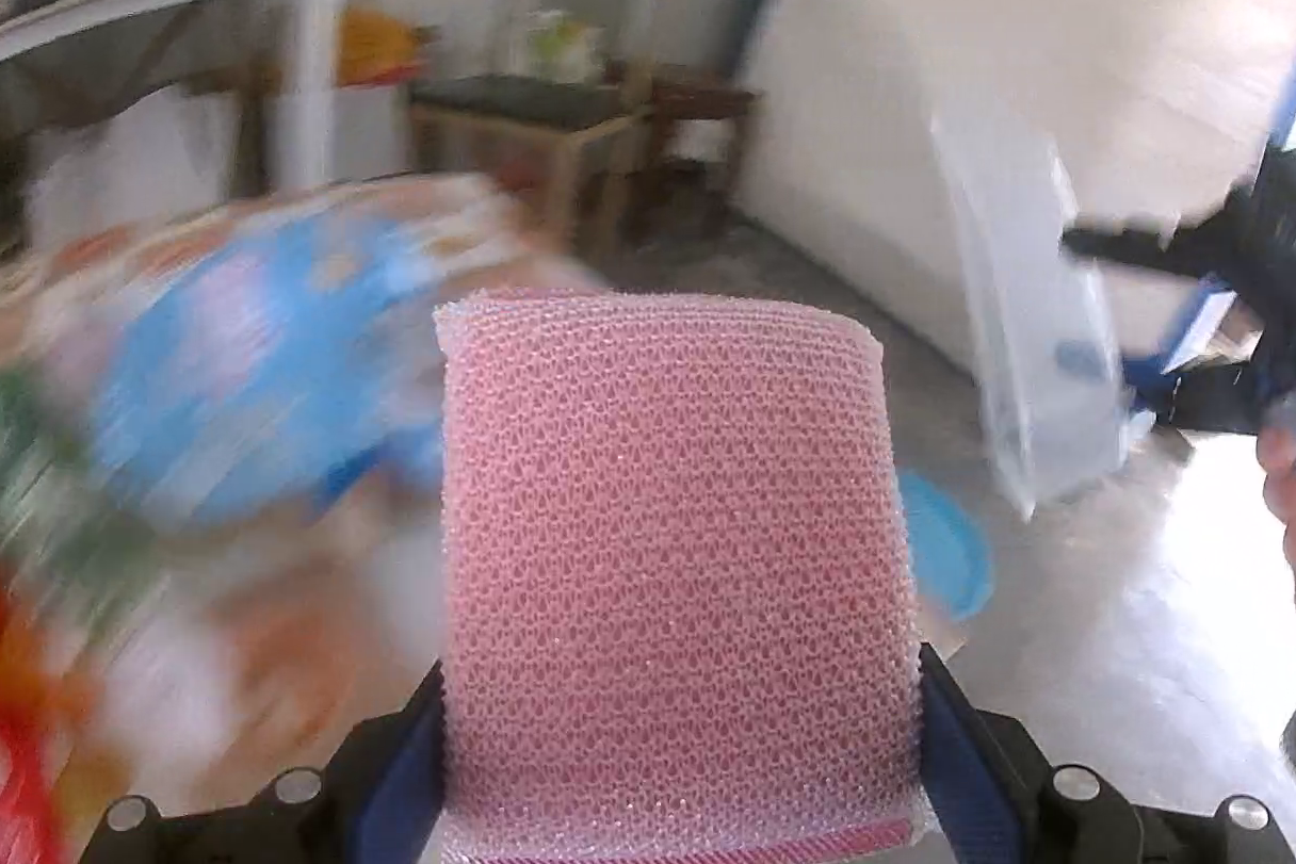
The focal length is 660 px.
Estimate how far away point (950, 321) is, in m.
1.56
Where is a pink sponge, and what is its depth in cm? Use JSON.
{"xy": [677, 588], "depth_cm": 9.4}
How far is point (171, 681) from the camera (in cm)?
17.2
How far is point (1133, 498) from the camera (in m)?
1.35
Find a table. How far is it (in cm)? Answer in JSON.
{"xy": [282, 577], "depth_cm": 21.4}
